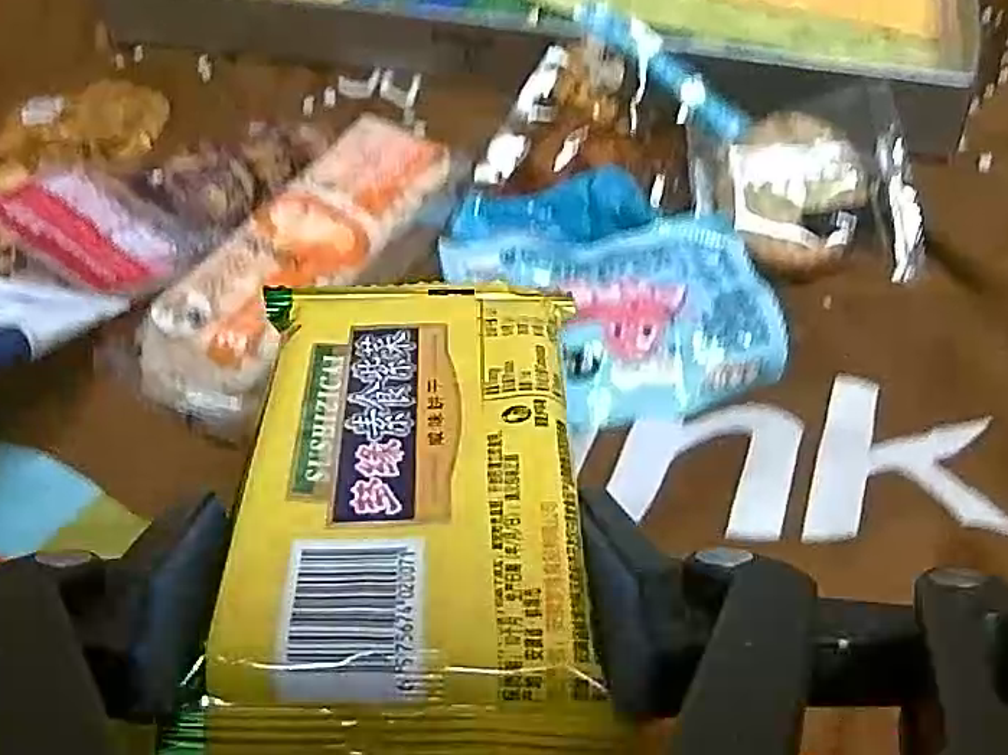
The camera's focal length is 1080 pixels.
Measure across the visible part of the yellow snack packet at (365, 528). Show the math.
Real size ≈ 4.2 cm
Edges: (235, 528), (578, 528)
Size in pixels = 578 - 235 = 343 px
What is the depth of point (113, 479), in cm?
23.7
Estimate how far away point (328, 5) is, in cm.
39.7
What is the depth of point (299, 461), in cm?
14.0
